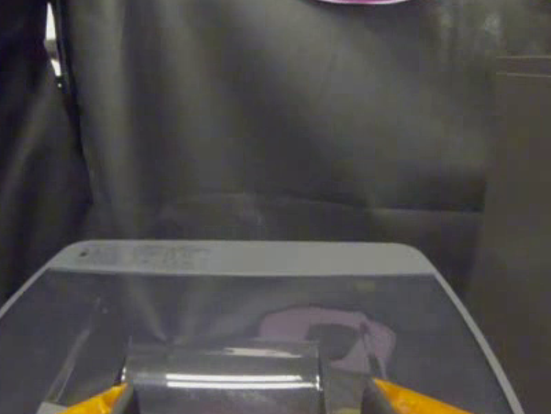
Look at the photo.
From where this photo was taken, how far away is the point at (301, 26)? Measure in centimetres. Answer: approximately 42.3 centimeters
How far does the point at (8, 14) lie from the point of view of this shot? Measure in centimetres. Answer: approximately 35.2 centimeters
How far back from the lens is the point at (213, 135)? Measure in centimetres. Answer: approximately 47.3 centimeters
